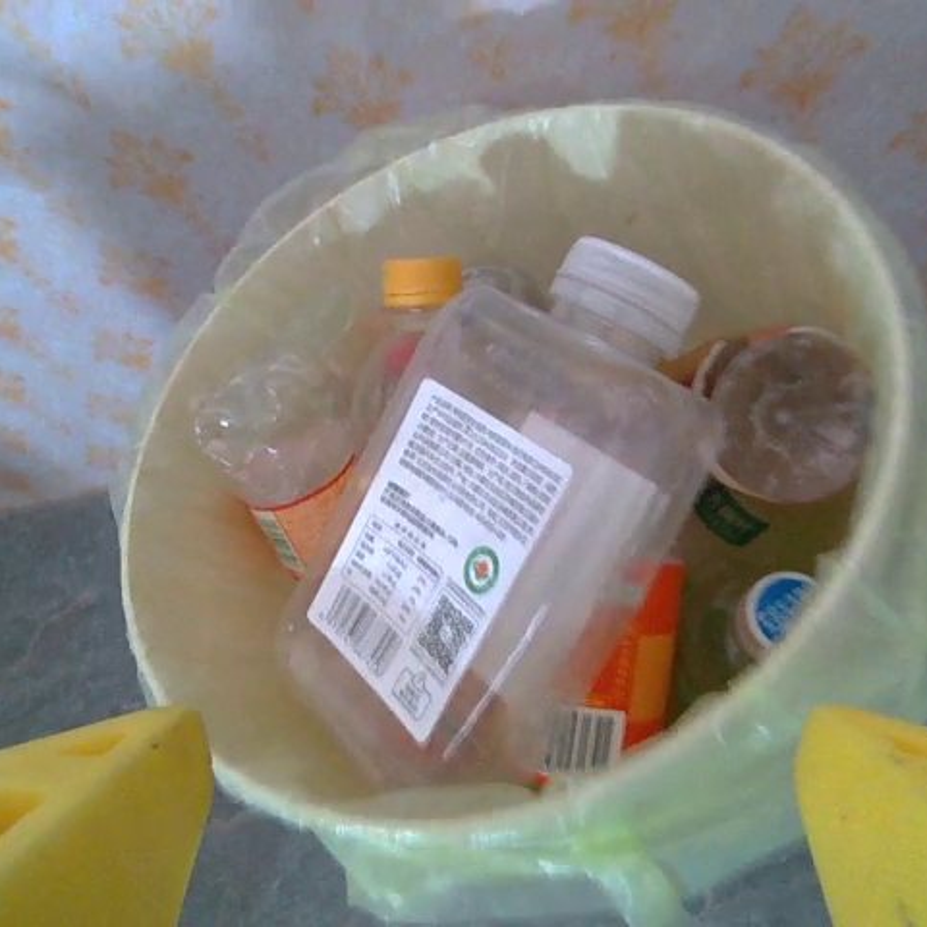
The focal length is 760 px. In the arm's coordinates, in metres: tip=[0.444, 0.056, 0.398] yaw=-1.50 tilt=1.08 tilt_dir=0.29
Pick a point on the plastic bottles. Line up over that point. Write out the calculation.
Plastic bottles: at (638, 667)
Going straight down, the gripper lands at: (686, 846)
Error right in the picture ~ -0.012 m
Error up in the picture ~ 0.052 m
Picture right, in the arm's axes = (cos(yaw), sin(yaw)) = (cos(-1.50), sin(-1.50)) = (0.071, -0.997)
Picture up, in the arm's axes = (-sin(yaw), cos(yaw)) = (0.997, 0.071)
Move = error right * picture right + error up * picture up = -0.012 * (0.071, -0.997) + 0.052 * (0.997, 0.071) = (0.051, 0.016) m
New position = tip + move = (0.444, 0.056) + (0.051, 0.016) = (0.495, 0.072) m
Distance to move = sqrt(0.051**2 + 0.016**2) = 0.053 m
Lined up before moving (within 0.02 m)? 0.053 >= 0.02, so no
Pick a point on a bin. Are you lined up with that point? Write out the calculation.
Bin: at (184, 561)
Going straight down, the gripper lands at: (686, 846)
Error right in the picture ~ -0.167 m
Error up in the picture ~ 0.098 m
Picture right, in the arm's axes = (cos(yaw), sin(yaw)) = (cos(-1.50), sin(-1.50)) = (0.071, -0.997)
Picture up, in the arm's axes = (-sin(yaw), cos(yaw)) = (0.997, 0.071)
Move = error right * picture right + error up * picture up = -0.167 * (0.071, -0.997) + 0.098 * (0.997, 0.071) = (0.086, 0.173) m
New position = tip + move = (0.444, 0.056) + (0.086, 0.173) = (0.530, 0.229) m
Distance to move = sqrt(0.086**2 + 0.173**2) = 0.193 m
Lined up (within 0.02 m)? 0.193 >= 0.02, so no
